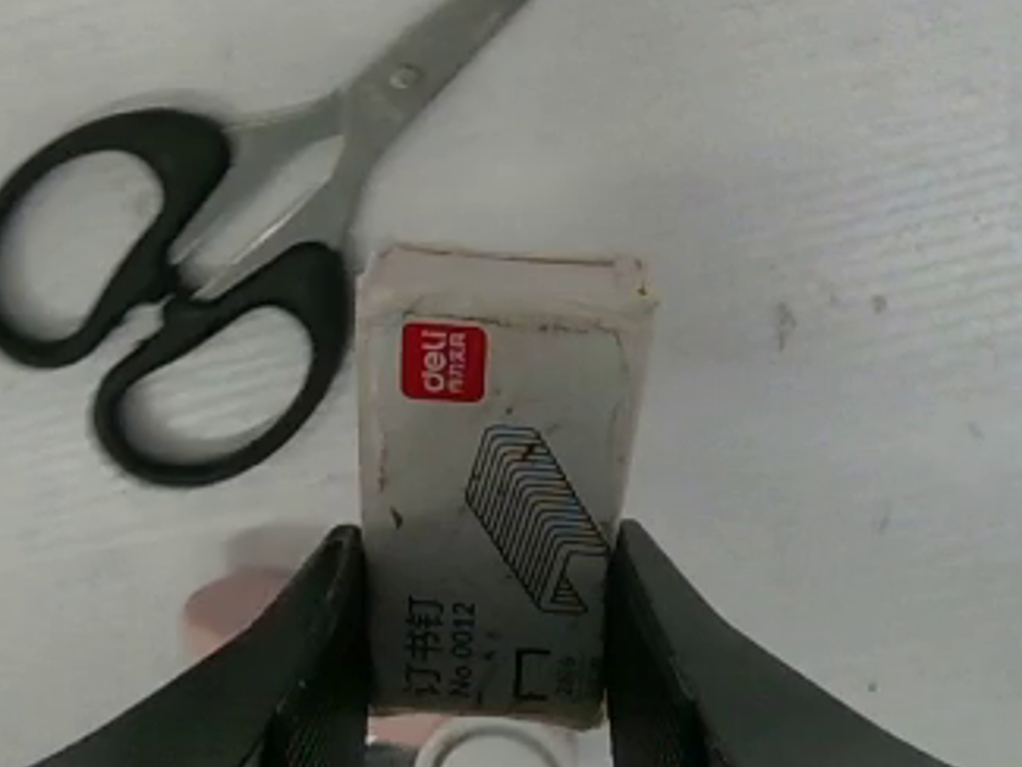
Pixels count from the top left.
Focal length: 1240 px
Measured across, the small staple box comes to 0.027 m.
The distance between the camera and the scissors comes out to 0.186 m.
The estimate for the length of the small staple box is 0.051 m.
